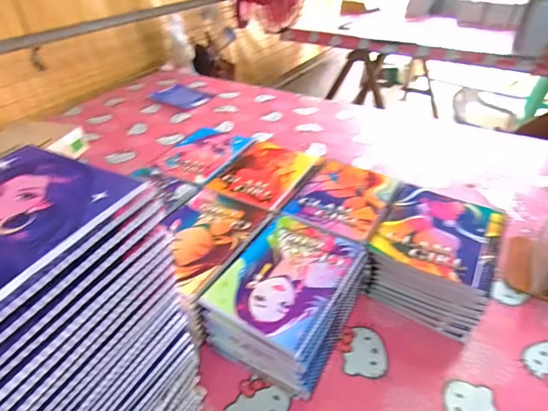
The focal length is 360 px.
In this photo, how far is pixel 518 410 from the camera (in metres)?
0.462

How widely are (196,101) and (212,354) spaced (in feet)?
3.228

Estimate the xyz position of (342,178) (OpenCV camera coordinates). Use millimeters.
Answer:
(131, -51, 685)

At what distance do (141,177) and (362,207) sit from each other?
1.408 feet

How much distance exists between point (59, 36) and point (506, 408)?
1.630m

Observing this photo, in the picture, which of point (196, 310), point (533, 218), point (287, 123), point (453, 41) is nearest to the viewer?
point (196, 310)

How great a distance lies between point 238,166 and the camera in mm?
728

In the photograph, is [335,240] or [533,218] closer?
[335,240]

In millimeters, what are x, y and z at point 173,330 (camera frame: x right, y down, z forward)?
(-105, 131, 374)

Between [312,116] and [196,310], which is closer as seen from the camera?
[196,310]

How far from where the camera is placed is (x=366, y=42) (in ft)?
6.657

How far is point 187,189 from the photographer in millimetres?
668

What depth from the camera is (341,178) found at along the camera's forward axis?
2.247 ft

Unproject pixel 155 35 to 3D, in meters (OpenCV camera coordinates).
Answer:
(-0.543, -0.781, 1.644)

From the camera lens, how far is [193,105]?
50.00 inches

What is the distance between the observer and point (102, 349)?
28.4cm

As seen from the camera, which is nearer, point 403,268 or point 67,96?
point 403,268

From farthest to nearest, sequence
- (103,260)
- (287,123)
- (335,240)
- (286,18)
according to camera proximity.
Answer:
(286,18) → (287,123) → (335,240) → (103,260)

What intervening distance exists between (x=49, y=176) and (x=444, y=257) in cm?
49.6

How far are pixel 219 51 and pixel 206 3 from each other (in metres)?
0.221

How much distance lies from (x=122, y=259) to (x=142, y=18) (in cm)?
159.9

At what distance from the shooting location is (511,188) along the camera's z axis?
857mm

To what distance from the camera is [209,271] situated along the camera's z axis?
50.9 centimetres
